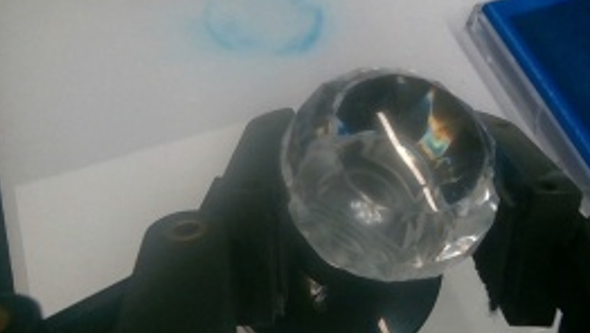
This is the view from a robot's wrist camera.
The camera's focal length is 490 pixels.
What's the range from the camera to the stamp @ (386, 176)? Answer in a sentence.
The estimated depth of the stamp @ (386, 176) from the camera is 8.6 centimeters.

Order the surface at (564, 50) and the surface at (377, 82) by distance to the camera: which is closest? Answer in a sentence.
Of the surface at (564, 50) and the surface at (377, 82), the one in front from the camera's view is the surface at (377, 82).

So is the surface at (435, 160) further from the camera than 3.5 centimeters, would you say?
Yes.

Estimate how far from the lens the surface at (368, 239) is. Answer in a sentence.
The z-distance from the camera to the surface at (368, 239) is 8.4 centimeters.

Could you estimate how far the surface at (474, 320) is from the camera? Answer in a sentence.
From the viewpoint of this photo, the surface at (474, 320) is 15.7 centimeters away.

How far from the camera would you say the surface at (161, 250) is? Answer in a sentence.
The estimated depth of the surface at (161, 250) from the camera is 7.2 centimeters.

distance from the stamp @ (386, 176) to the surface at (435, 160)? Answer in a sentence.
Measured in 3D, the distance from the stamp @ (386, 176) to the surface at (435, 160) is 1.0 centimeters.

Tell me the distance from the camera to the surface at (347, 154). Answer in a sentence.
From the viewpoint of this photo, the surface at (347, 154) is 8.8 centimeters away.

